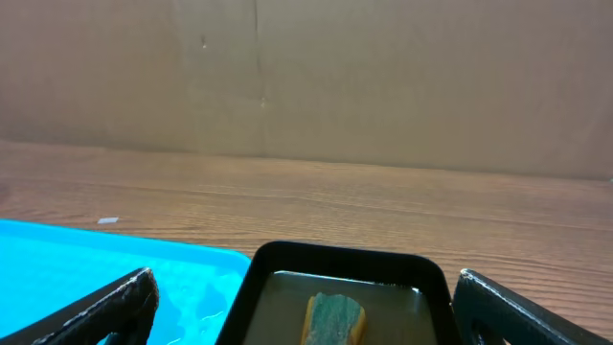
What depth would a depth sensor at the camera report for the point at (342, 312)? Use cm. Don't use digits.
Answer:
Twenty-seven centimetres
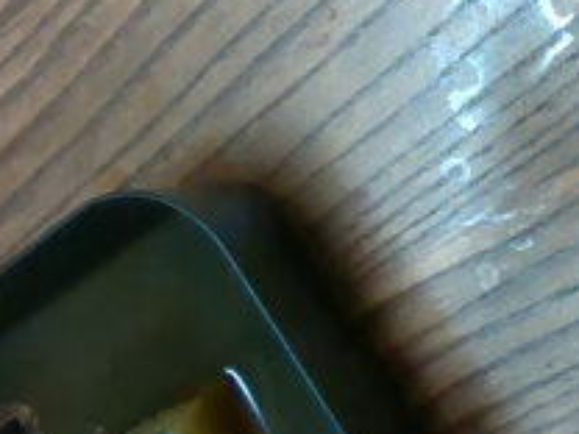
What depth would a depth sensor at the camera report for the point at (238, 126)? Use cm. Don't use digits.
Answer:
Twenty-four centimetres
